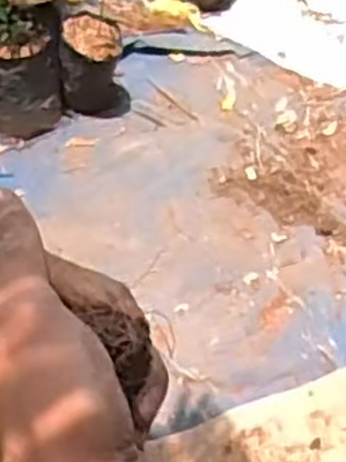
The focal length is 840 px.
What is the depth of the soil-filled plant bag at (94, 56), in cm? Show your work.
Endpoints: (92, 12), (85, 115)
Real size ~ 15.8 cm
Apparent size = sqrt((92 - 85)**2 + (115 - 12)**2) = 103 px
Distance from the camera = focal length * real size / apparent size = 840 * 15.8 / 103 = 128.9 cm
